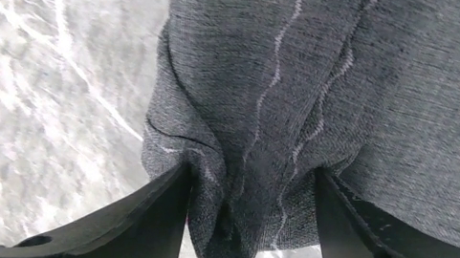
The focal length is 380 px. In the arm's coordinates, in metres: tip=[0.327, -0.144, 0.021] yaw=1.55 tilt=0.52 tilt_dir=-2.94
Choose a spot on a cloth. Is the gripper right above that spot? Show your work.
Cloth: at (379, 42)
Where the gripper would land: (251, 175)
Offset right in the picture ≈ 0.043 m
Offset up in the picture ≈ 0.053 m
Picture right, in the arm's axes = (cos(yaw), sin(yaw)) = (cos(1.55), sin(1.55)) = (0.021, 1.000)
Picture up, in the arm's axes = (-sin(yaw), cos(yaw)) = (-1.000, 0.021)
Move = offset right × picture right + offset up × picture up = 0.043 × (0.021, 1.000) + 0.053 × (-1.000, 0.021) = (-0.052, 0.044) m
New position = tip + move = (0.327, -0.144) + (-0.052, 0.044) = (0.275, -0.100) m
Distance to move = √((-0.052)² + 0.044²) = 0.068 m
Lined up (within 0.02 m)? 0.068 ≥ 0.02, so no
